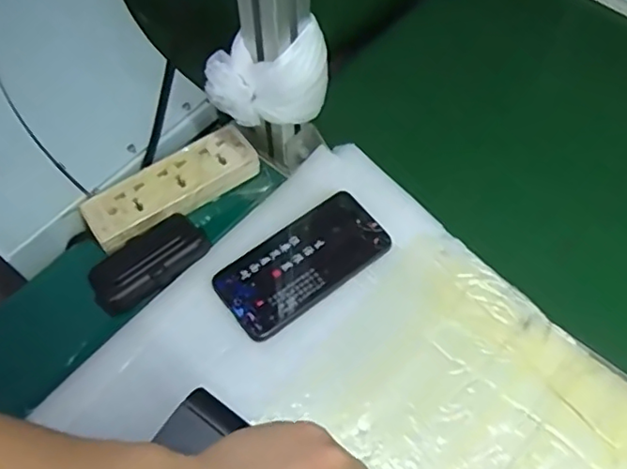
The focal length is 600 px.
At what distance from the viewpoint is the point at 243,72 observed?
1.599 feet

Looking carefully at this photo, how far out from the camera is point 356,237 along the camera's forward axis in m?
0.552

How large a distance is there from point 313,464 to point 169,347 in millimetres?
288

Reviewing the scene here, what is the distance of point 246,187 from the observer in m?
0.608

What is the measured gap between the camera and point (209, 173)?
0.576 m

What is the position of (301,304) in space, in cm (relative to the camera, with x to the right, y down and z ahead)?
(-1.0, 6.1, 52.6)

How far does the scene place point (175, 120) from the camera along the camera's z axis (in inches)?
23.95

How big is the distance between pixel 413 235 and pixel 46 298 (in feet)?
1.122

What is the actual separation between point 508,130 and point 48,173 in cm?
55.7

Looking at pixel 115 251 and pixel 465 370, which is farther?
pixel 115 251

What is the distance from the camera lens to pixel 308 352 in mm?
512

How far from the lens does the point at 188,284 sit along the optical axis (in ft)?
1.773

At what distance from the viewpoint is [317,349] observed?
51.3 cm

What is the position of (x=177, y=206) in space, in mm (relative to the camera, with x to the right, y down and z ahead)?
(-128, -26, 566)

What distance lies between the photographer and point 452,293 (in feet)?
1.750

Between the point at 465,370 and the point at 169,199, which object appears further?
the point at 169,199

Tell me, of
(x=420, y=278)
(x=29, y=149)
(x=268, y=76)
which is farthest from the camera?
(x=29, y=149)

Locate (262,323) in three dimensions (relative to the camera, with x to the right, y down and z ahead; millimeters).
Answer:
(-44, 76, 516)

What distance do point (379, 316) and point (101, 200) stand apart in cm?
28.0

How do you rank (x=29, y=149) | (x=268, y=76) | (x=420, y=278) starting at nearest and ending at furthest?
(x=268, y=76), (x=420, y=278), (x=29, y=149)

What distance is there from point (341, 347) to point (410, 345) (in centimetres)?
5.9

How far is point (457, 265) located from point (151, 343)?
28.1 cm

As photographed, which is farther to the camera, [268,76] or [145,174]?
[145,174]
